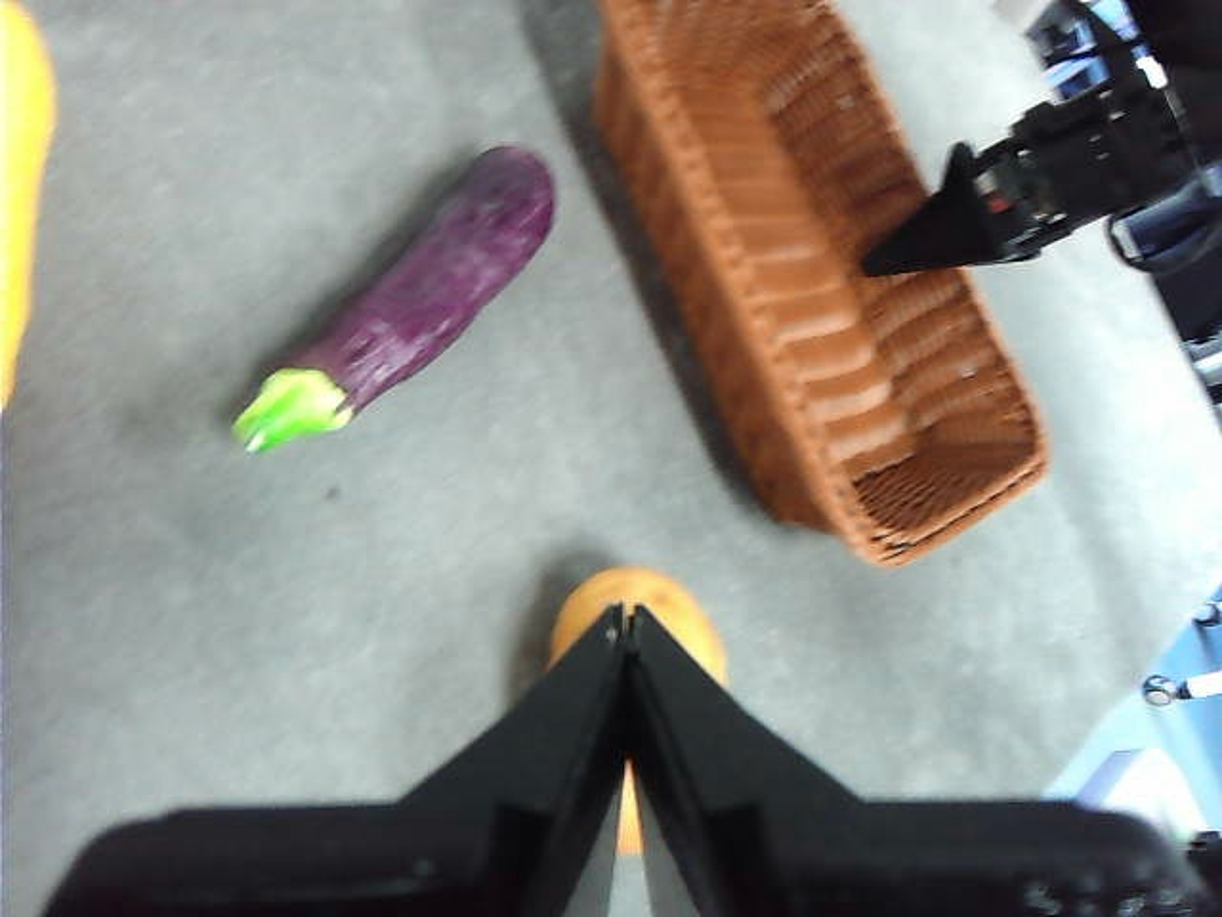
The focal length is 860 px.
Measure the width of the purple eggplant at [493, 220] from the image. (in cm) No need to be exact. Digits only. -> 3
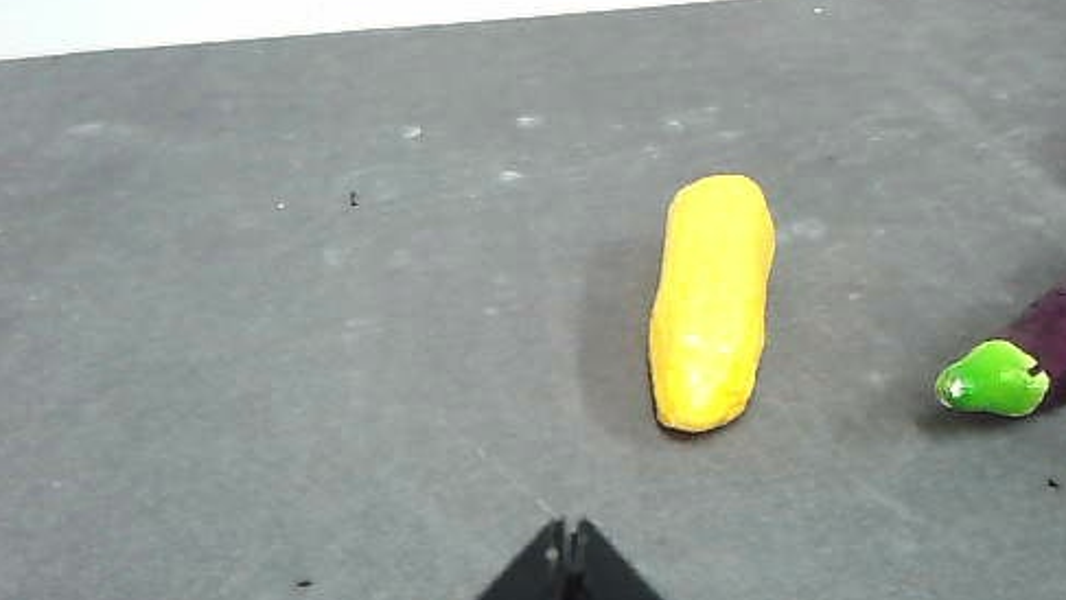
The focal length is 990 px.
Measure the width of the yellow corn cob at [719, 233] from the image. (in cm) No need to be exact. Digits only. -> 4
